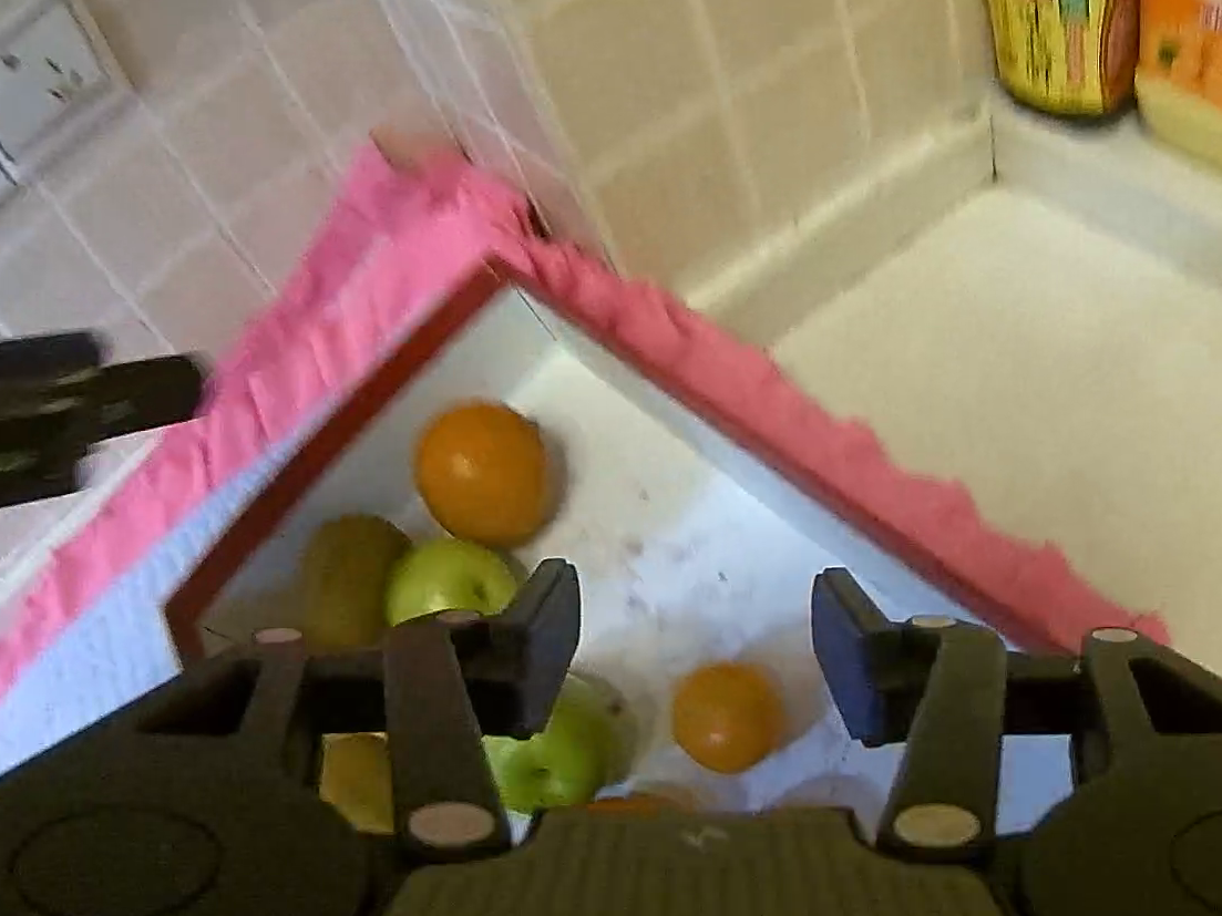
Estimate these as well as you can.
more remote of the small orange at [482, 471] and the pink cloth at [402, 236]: the pink cloth
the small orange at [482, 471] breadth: 2 in
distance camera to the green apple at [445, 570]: 11 in
